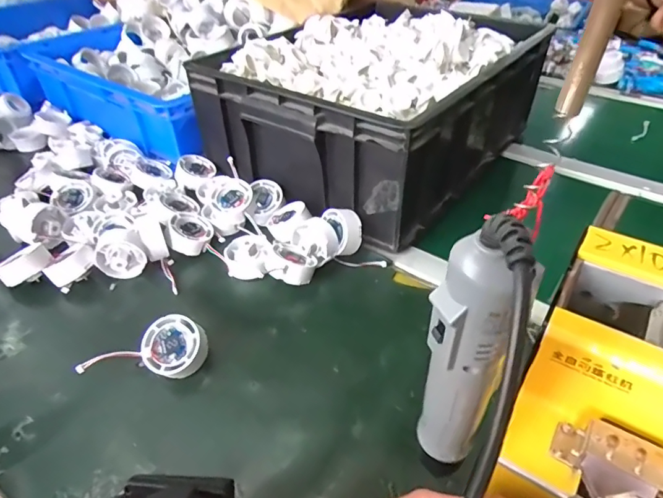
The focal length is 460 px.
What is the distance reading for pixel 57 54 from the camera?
33.87 inches

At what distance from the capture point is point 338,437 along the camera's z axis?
0.38 m

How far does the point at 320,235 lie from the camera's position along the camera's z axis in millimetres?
533

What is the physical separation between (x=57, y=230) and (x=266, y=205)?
26.3 cm

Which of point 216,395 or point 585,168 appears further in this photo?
point 585,168

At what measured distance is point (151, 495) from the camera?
0.31 m

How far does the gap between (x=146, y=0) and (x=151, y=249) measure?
2.153ft

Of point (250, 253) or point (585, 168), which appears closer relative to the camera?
point (250, 253)

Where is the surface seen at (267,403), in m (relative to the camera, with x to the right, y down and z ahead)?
(-0.056, 0.135, 0.404)

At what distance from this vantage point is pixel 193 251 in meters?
0.56

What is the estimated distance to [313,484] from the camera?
35.6 cm

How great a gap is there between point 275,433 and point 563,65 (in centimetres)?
102.1

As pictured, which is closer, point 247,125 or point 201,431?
point 201,431

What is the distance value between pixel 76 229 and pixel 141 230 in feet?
0.34

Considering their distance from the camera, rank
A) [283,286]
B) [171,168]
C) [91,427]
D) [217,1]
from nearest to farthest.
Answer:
[91,427], [283,286], [171,168], [217,1]

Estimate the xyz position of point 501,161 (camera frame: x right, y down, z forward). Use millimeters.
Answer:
(282, -145, 765)

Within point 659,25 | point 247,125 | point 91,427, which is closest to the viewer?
point 91,427

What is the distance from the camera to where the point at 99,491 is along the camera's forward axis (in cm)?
35.5

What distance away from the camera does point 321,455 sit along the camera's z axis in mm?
370

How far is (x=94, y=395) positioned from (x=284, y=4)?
2.383 feet

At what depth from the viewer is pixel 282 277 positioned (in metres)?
0.50

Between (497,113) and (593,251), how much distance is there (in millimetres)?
407

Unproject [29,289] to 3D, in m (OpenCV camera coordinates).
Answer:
(-0.352, 0.047, 0.539)
